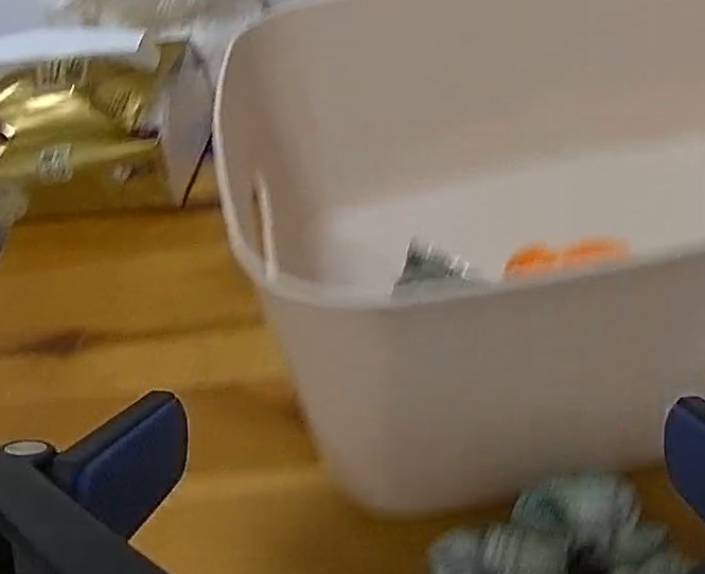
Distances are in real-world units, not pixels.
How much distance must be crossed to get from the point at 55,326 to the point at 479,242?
214mm

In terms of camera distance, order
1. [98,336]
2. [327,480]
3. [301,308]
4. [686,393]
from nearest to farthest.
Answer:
[301,308]
[686,393]
[327,480]
[98,336]

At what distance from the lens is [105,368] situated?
0.352 meters

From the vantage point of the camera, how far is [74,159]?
41.9 centimetres

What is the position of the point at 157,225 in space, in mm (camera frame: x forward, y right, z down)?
(432, -109, -33)

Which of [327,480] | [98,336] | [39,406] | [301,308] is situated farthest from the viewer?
[98,336]

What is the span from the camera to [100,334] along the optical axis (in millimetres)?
370

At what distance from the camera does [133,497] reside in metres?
0.125

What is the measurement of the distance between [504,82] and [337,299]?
0.221 m

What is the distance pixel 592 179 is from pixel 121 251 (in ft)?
0.832

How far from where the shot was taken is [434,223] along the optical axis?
0.391 meters

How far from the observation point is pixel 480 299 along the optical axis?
0.184 meters

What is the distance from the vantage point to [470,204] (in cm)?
39.5

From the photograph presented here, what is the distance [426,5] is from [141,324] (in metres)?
0.200

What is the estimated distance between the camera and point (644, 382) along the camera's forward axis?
8.61 inches

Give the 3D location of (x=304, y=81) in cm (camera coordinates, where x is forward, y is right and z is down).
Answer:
(35.0, -2.2, -9.2)

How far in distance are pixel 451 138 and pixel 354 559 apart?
0.210 m

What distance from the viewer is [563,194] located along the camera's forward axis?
0.391 m

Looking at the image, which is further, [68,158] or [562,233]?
[68,158]

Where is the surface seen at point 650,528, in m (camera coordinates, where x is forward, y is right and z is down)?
(0.236, 0.094, 0.080)

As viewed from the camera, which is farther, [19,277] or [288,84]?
[19,277]

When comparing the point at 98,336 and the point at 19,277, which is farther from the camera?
the point at 19,277

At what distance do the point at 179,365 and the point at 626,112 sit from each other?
254 mm
